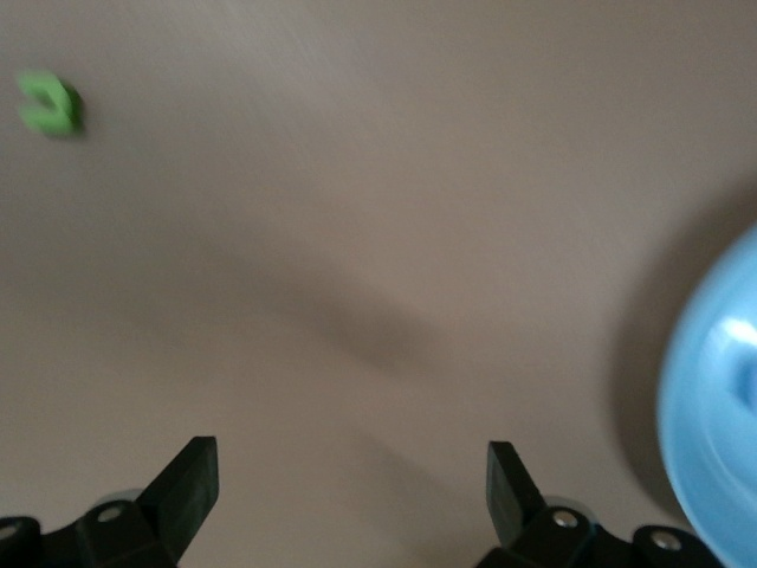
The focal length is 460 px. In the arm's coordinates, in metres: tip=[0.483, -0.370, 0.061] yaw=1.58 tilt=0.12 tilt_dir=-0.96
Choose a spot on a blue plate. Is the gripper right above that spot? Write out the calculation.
Blue plate: pixel (707, 389)
Going straight down, the gripper lands at: (374, 392)
Gap right in the image ≈ 0.151 m
Gap up in the image ≈ 0.009 m
Image right, in the arm's axes = (cos(yaw), sin(yaw)) = (cos(1.58), sin(1.58)) = (-0.009, 1.000)
Image up, in the arm's axes = (-sin(yaw), cos(yaw)) = (-1.000, -0.009)
Move = gap right × image right + gap up × image up = 0.151 × (-0.009, 1.000) + 0.009 × (-1.000, -0.009) = (-0.010, 0.151) m
Goal = tip + move = (0.483, -0.370) + (-0.010, 0.151) = (0.473, -0.219) m
Length of the move = √((-0.010)² + 0.151²) = 0.151 m
Lined up (within 0.02 m)? 0.151 ≥ 0.02, so no
